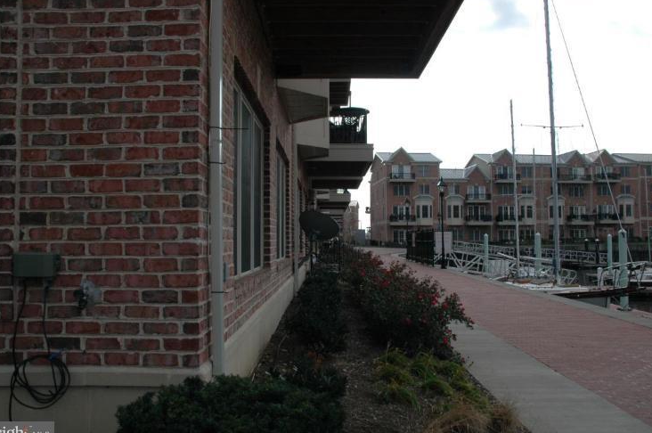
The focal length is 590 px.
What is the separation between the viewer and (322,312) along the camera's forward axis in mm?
7223

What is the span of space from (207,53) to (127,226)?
1.30 meters

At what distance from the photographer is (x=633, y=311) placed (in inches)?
546

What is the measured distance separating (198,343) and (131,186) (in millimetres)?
1118

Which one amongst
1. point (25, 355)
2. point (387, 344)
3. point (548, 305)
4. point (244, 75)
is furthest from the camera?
point (548, 305)

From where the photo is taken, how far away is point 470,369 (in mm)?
7111

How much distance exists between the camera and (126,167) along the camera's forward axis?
3.91 metres

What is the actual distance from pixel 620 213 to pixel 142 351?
81.1 m

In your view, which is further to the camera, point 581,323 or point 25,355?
point 581,323

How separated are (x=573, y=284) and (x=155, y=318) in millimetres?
23283

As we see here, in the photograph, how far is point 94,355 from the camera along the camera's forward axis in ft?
12.7

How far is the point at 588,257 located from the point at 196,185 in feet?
169

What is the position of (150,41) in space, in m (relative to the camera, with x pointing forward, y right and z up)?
(3.96, -1.17, 1.17)

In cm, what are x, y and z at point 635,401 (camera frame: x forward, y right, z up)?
(577, 300, -179)

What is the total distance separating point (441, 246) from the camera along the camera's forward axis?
2934 cm

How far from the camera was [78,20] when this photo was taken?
156 inches

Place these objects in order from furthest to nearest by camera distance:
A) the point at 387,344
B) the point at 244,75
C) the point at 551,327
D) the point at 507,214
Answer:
the point at 507,214 > the point at 551,327 > the point at 387,344 > the point at 244,75

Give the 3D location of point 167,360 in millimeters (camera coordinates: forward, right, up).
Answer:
(3839, -1031, -933)

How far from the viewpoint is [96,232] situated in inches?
154

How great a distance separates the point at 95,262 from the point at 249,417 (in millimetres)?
1694

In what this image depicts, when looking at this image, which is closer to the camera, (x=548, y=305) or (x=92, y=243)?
(x=92, y=243)

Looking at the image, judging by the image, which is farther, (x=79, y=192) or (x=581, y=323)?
(x=581, y=323)

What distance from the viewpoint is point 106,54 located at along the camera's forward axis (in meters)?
3.96
